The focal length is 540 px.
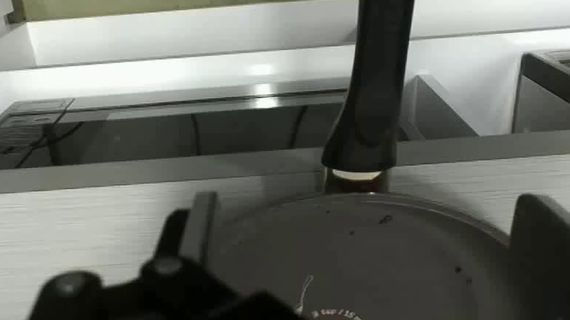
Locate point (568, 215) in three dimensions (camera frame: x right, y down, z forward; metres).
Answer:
(0.076, 0.015, 0.148)

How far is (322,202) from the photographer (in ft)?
1.10

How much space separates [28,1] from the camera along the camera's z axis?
1180 millimetres

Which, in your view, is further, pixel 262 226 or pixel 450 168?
pixel 450 168

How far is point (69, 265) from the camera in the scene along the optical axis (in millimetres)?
388

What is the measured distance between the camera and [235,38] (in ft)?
3.72

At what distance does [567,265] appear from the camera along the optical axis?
0.450 ft

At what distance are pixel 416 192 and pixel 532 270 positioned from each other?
8.91 inches

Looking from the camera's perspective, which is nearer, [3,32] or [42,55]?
[3,32]

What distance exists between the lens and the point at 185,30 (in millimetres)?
1124

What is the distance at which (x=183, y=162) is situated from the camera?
386mm

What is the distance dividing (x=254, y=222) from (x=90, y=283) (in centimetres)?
23.0

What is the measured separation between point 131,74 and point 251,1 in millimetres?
523

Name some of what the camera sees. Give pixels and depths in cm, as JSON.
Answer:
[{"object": "pan", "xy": [401, 253], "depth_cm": 34.3}]

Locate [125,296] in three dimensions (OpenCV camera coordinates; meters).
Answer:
(-0.034, 0.029, 0.112)

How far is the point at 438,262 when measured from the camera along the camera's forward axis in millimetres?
339

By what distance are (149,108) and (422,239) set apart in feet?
1.55

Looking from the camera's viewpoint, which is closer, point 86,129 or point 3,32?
point 86,129
